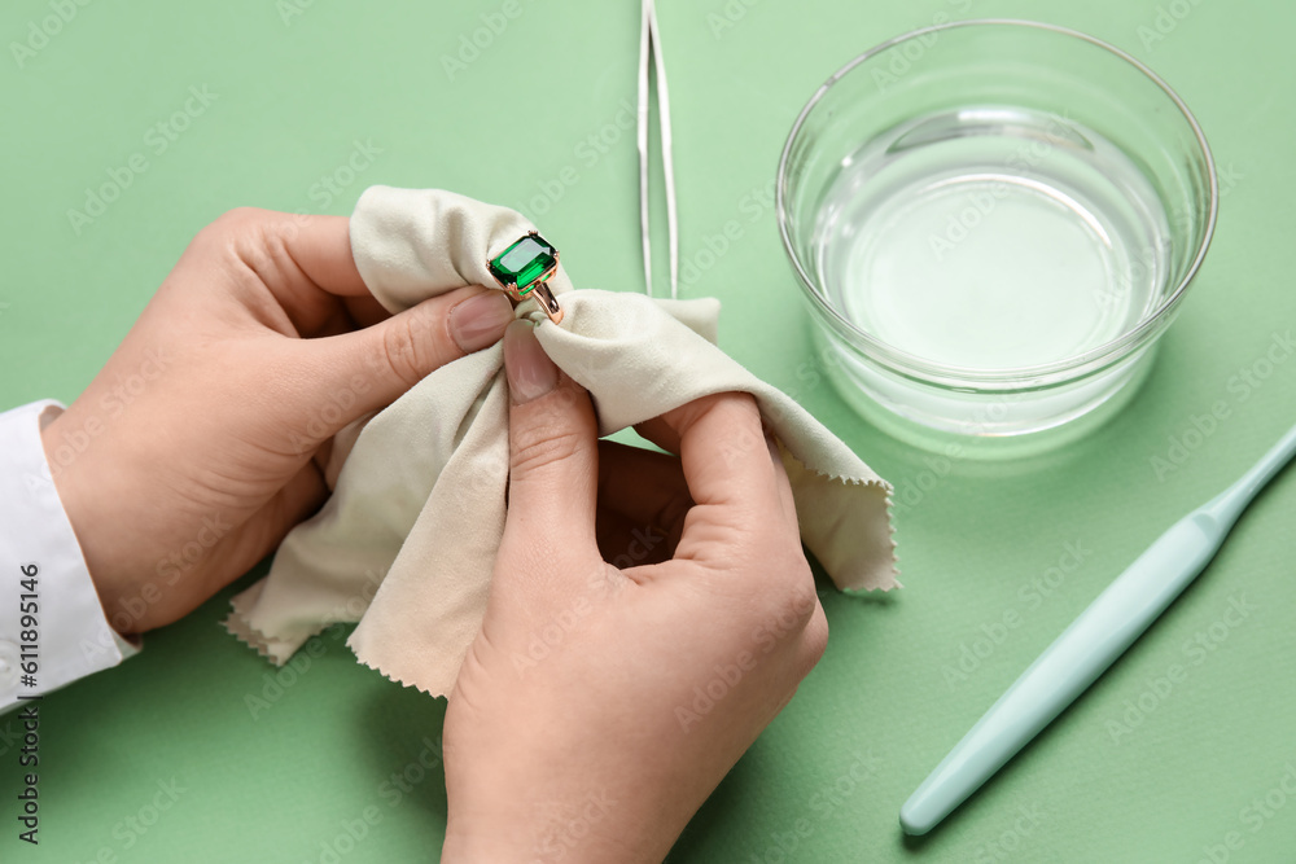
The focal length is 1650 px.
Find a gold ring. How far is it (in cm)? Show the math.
Position in the image: (529, 272)
Edges: (511, 245), (559, 321)
Size in pixels = √((559 − 511)² + (321 − 245)²) = 90 px
Actual size ≈ 2.2 cm
Depth = focal length × actual size ÷ size in pixels = 1650 × 2.2 ÷ 90 = 40.3 cm
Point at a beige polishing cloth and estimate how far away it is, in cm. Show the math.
Position in the image: (459, 451)
Edges: (236, 596), (775, 389)
Size in pixels = √((775 − 236)² + (596 − 389)²) = 577 px
Actual size ≈ 15.2 cm
Depth = focal length × actual size ÷ size in pixels = 1650 × 15.2 ÷ 577 = 43.5 cm
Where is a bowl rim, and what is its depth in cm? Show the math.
Position in the image: (1020, 372)
Edges: (775, 205), (1195, 275)
Size in pixels = √((1195 − 775)² + (275 − 205)²) = 426 px
Actual size ≈ 11.9 cm
Depth = focal length × actual size ÷ size in pixels = 1650 × 11.9 ÷ 426 = 46.1 cm
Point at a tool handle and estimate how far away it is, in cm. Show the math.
Position in the image: (1067, 667)
Edges: (903, 828), (1217, 520)
Size in pixels = √((1217 − 903)² + (828 − 520)²) = 440 px
Actual size ≈ 12.4 cm
Depth = focal length × actual size ÷ size in pixels = 1650 × 12.4 ÷ 440 = 46.5 cm
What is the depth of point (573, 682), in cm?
40.2
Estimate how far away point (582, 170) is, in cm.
54.1
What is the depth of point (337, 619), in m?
0.48
